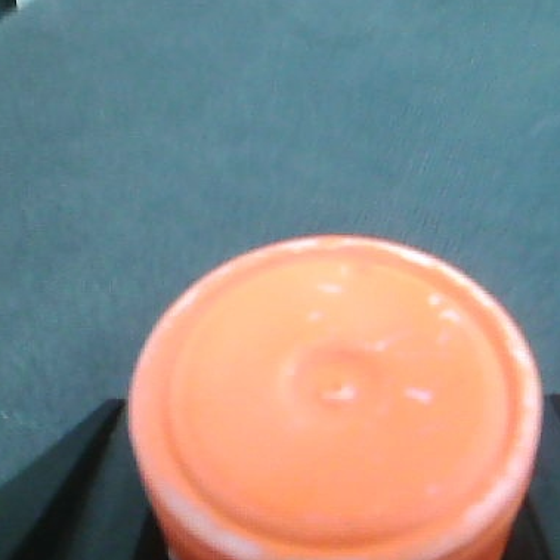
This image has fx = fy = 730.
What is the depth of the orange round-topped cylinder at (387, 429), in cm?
7.8
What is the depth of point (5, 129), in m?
0.356
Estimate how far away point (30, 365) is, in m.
0.245
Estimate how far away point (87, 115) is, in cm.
36.3
